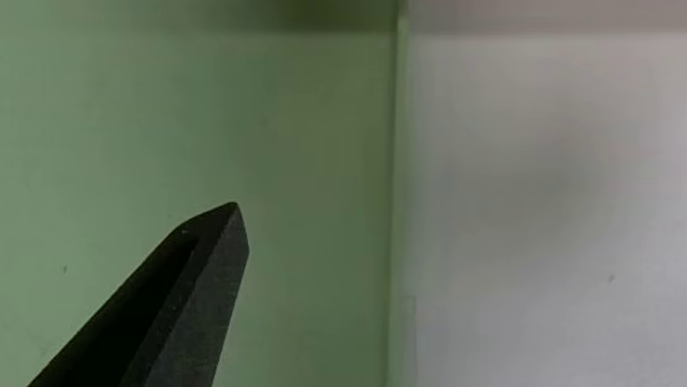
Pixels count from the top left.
Could you estimate how far the spot at (x=459, y=246) is from the camera, in centimeters? Digits only.
26.1
How far is the spot at (x=297, y=264) from where the picture was taken, in centimeters? Digits only.
27.2
Please report the distance between the lens and the spot at (x=641, y=315). I need it in centimeters. Digits only.
24.4
Depth-wise, which is further back, the spot at (x=70, y=4) or the spot at (x=409, y=293)?
spot at (x=70, y=4)
How far off is the spot at (x=629, y=341) from whoever took this picture, in centimeters? Digits only.
24.4
Depth of the spot at (x=562, y=367) from the viewer, in centimeters? Digits only.
24.8
How far from the spot at (x=641, y=315) is the spot at (x=70, y=4), in centimeters? Digits only.
22.0
